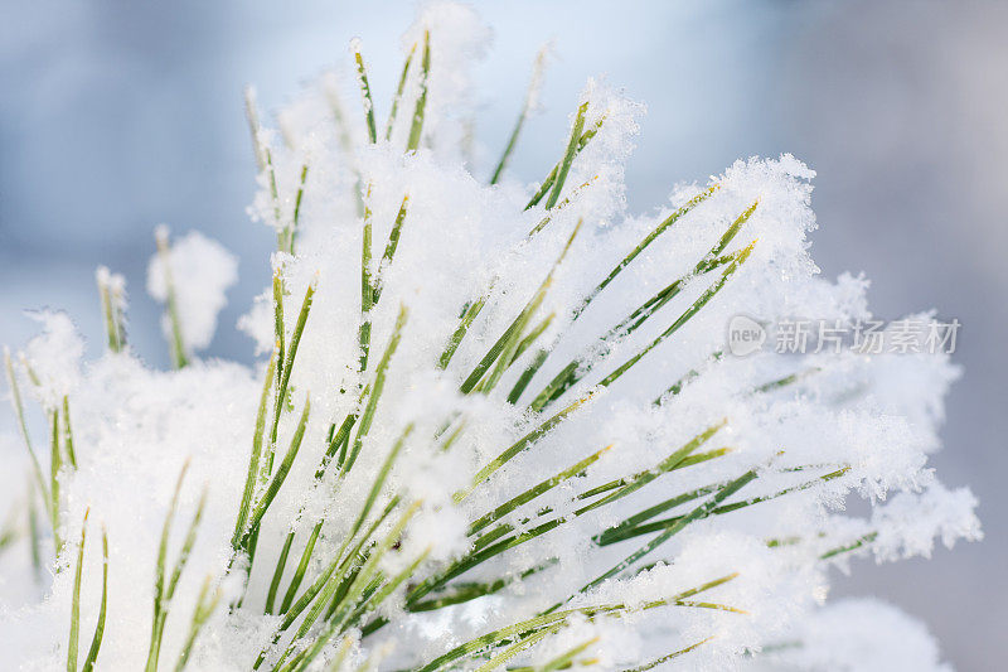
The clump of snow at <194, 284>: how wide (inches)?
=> 0.5 inches.
